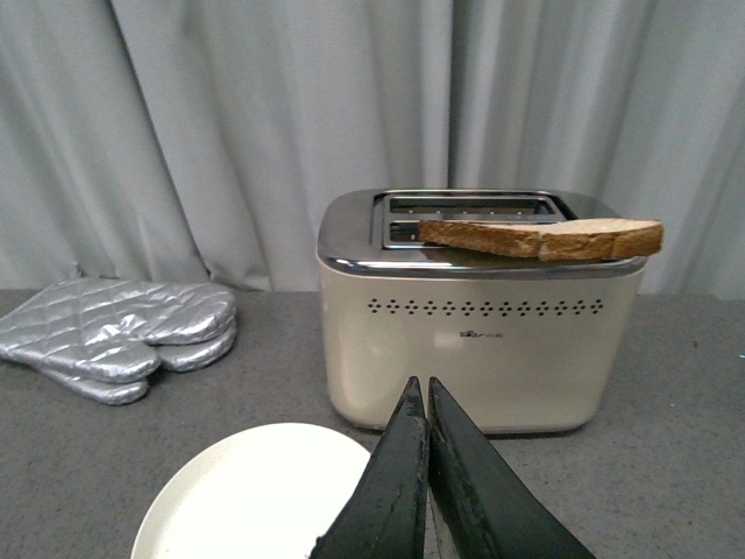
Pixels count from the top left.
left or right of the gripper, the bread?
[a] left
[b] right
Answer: [b]
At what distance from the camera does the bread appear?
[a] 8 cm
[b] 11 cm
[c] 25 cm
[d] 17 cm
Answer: [c]
